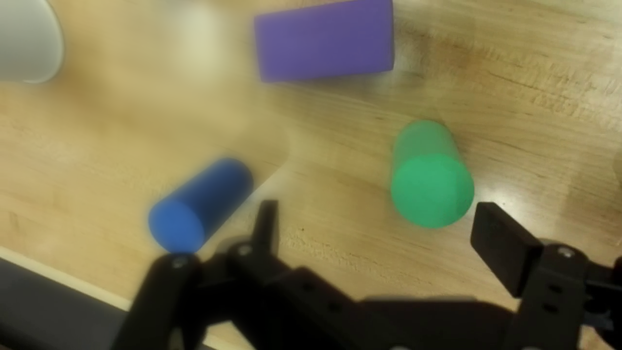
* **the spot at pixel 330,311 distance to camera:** 8.1 centimeters
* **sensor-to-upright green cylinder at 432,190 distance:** 16.8 centimeters
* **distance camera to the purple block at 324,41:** 19.3 centimeters
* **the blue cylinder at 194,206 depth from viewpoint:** 21.5 centimeters
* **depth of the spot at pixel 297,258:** 30.2 centimeters
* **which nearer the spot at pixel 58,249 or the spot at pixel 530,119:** the spot at pixel 530,119
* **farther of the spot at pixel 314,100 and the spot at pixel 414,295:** the spot at pixel 414,295
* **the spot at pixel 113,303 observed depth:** 37.7 centimeters
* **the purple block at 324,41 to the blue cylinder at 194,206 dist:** 12.2 centimeters
